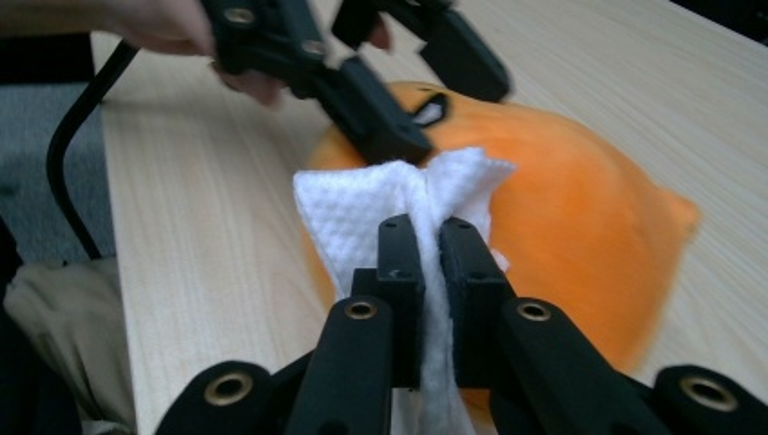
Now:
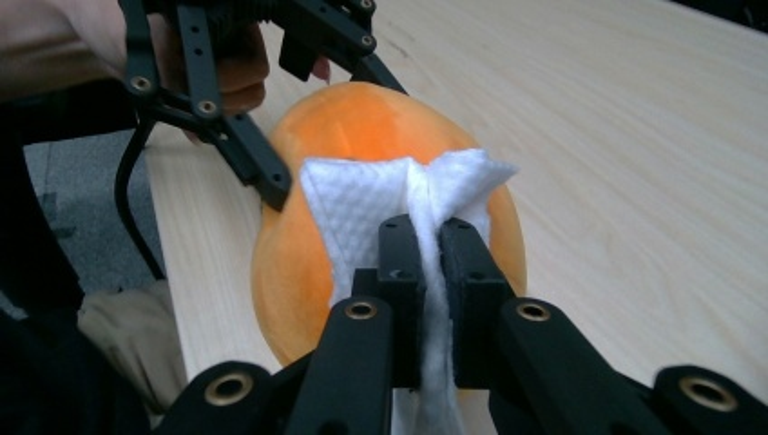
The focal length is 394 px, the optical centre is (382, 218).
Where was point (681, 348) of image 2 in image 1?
hidden
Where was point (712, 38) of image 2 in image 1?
[727, 50]
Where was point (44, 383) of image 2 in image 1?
out of view
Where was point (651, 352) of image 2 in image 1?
hidden
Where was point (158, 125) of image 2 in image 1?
[122, 79]
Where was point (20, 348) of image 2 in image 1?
out of view
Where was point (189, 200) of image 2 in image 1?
[151, 166]
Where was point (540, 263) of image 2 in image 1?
hidden
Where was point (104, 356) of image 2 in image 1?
[32, 343]
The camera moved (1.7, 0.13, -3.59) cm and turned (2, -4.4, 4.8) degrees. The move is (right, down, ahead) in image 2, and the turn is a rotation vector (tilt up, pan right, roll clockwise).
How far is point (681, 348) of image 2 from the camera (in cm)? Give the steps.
Match in image 1: hidden, so can't triangulate
Depth ≈ 19.5 cm
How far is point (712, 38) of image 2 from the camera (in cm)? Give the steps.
Match in image 1: (727, 50)
Lens distortion: small
With the camera's turn undone = (727, 50) rotated by (-2, 4.4, -4.8) degrees = (762, 24)
Parallax in x = 762 - 712 = 50 px
Pixels from centre = 762 - 382 = 380 px
Depth = (focal length × move right - pixels from centre × move ahead) / parallax = (394 × 1.7 - 380 × (-3.59)) / 50 = (669.8 - (-1364.2)) / 50 = 2034 / 50 = 40.7 cm
